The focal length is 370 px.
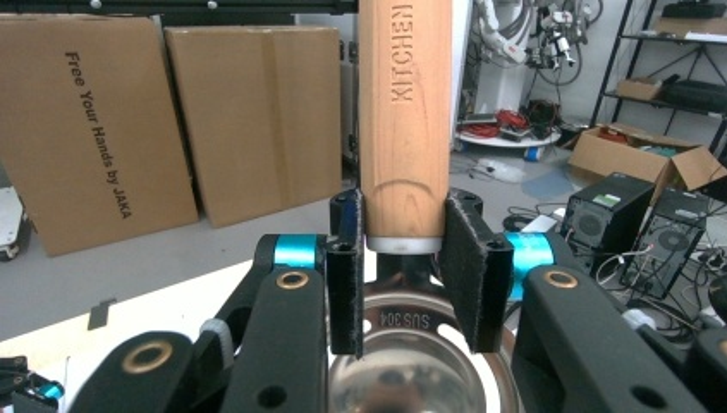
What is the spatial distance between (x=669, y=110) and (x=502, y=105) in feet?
3.405

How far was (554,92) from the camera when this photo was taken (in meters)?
2.968

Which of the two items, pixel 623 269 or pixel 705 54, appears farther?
pixel 705 54

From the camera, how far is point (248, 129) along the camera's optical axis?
1.747 m

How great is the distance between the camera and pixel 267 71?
5.531 ft

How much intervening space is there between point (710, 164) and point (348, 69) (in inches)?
81.31

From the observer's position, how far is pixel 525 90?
2917 millimetres

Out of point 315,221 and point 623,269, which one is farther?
point 315,221

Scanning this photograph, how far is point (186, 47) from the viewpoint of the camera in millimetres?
1483

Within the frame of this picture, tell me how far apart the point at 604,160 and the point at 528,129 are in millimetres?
651

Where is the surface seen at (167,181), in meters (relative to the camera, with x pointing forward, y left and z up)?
(1.725, 0.907, 0.116)

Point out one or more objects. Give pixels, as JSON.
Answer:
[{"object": "wooden handle", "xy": [404, 121]}]

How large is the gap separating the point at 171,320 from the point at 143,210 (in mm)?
1452

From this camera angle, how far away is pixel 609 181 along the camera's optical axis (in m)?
1.522

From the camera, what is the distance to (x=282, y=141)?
6.110 ft

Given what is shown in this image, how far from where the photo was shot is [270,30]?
1649 millimetres

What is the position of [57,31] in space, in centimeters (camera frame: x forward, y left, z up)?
(131.3, 108.0, 61.7)

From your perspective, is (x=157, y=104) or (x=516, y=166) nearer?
(x=157, y=104)
